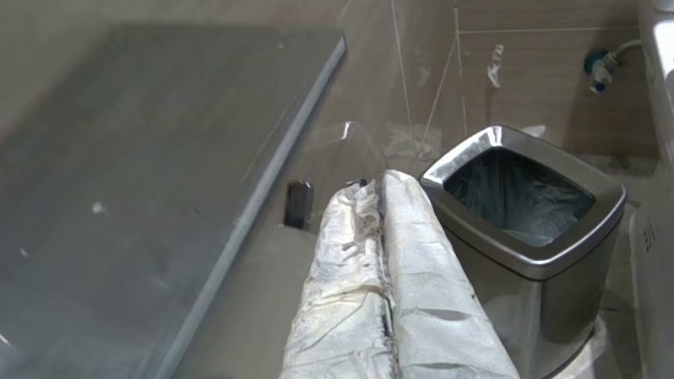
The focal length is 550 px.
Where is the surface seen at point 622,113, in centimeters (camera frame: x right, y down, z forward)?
(51.8, -13.7, 101.4)

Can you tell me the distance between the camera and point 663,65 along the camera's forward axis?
601mm

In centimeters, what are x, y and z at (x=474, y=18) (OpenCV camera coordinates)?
(24.1, -29.8, 98.7)

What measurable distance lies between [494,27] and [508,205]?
35.8 centimetres

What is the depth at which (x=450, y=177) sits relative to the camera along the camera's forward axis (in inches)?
29.69

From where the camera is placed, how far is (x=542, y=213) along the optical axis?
0.77 m

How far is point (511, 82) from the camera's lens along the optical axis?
1.05 meters

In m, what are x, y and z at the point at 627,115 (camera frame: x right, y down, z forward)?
(0.526, -0.134, 1.012)

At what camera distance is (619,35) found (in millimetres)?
918

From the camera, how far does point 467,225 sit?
680mm

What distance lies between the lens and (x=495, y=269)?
0.68 meters

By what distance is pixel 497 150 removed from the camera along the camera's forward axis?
77.7 cm

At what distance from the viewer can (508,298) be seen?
70.2 cm
